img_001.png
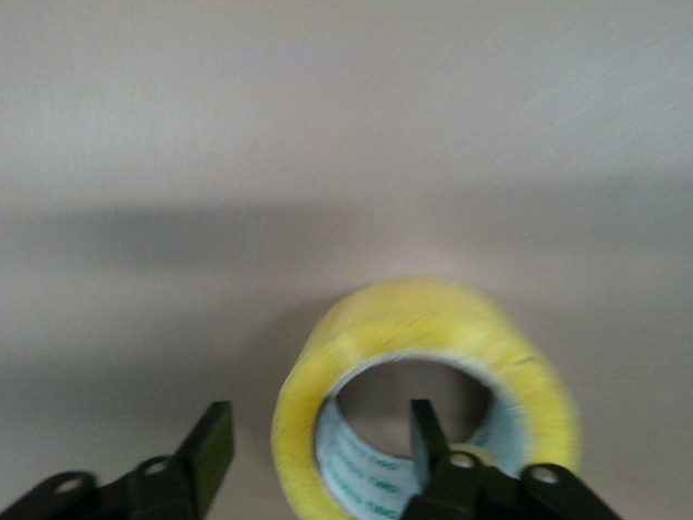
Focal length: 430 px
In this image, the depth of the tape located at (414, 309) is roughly 5.9 in.
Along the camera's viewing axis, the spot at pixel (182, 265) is 7.8 in out.
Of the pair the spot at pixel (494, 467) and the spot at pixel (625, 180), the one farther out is the spot at pixel (625, 180).
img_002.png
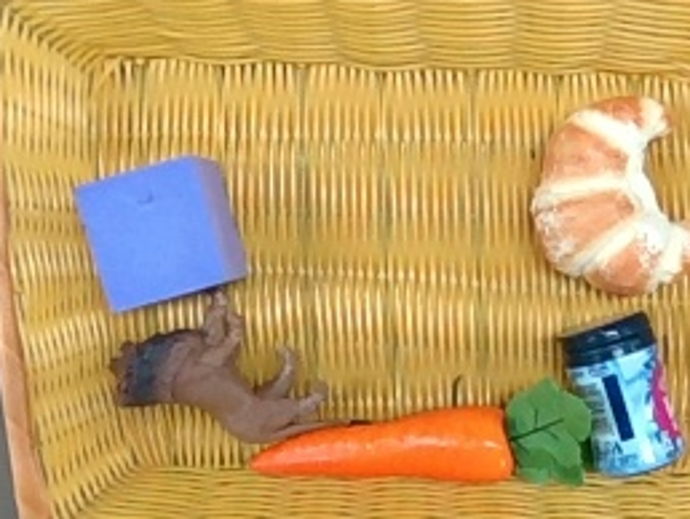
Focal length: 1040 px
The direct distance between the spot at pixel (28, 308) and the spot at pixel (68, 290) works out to 1.2 in.
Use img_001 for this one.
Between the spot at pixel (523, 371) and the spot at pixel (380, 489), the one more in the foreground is the spot at pixel (523, 371).
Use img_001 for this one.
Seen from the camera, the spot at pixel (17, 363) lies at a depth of 8.8 in.
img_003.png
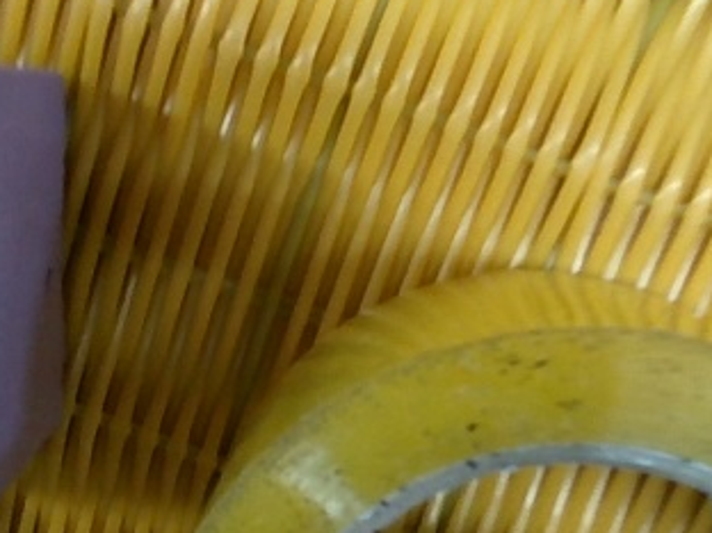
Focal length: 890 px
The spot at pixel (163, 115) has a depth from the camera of 5.9 in.
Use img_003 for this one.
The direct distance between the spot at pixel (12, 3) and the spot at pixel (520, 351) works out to 4.0 in.
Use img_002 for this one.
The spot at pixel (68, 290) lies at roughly 22.0 in from the camera.
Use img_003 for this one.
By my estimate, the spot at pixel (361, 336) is 5.2 in from the camera.
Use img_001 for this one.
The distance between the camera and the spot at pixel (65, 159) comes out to 7.7 in.
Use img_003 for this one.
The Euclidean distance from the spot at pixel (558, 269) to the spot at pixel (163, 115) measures 2.8 in.
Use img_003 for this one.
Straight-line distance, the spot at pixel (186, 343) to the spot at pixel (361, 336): 1.5 in.
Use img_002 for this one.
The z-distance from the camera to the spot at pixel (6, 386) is 20.5 in.
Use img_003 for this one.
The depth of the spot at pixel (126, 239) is 6.0 in.
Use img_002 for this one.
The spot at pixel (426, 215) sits 21.9 in from the camera.
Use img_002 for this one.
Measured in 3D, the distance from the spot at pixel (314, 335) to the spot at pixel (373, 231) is 2.5 in.
